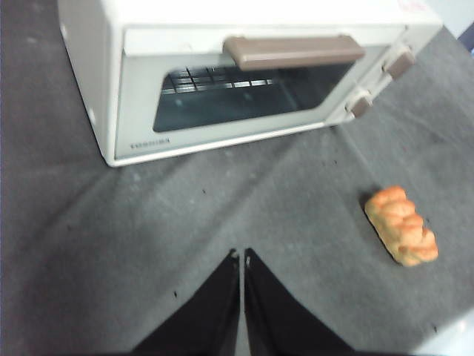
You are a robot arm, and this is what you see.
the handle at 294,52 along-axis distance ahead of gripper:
17.0 cm
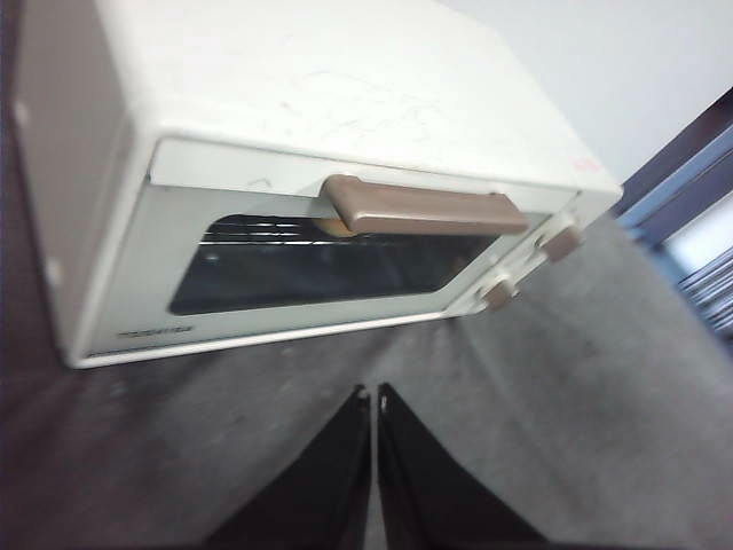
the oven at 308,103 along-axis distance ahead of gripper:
12.5 cm
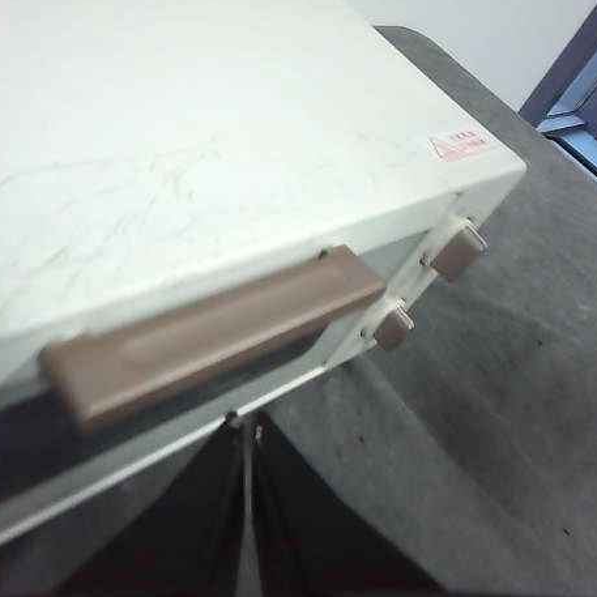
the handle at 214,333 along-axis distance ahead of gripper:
6.3 cm
